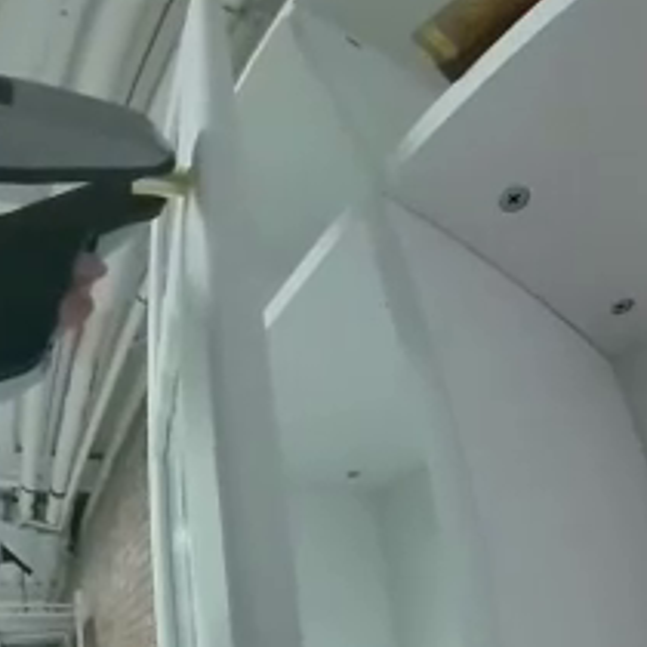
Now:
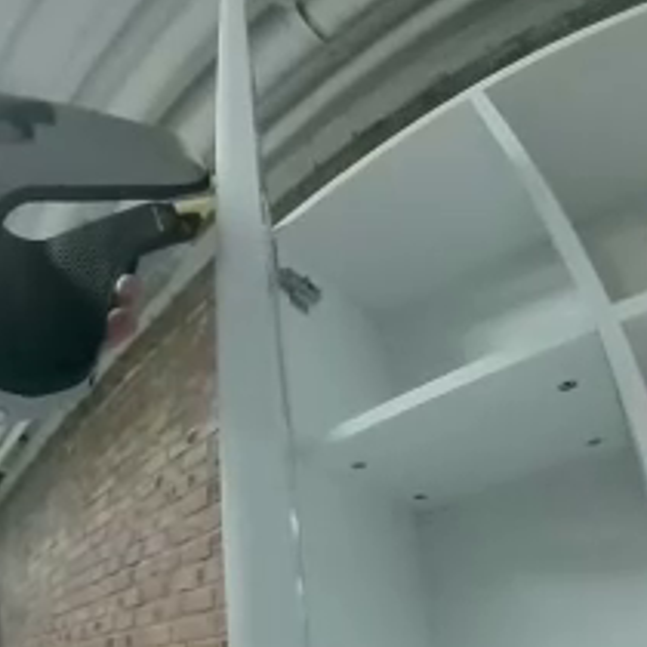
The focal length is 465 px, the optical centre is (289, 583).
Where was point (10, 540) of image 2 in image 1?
[96, 555]
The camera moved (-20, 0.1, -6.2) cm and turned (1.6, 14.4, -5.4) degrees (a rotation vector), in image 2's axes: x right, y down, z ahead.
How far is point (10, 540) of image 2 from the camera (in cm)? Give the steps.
Same point in image 1: (96, 555)
Lens distortion: too large to triangulate
Depth ≈ 231.0 cm
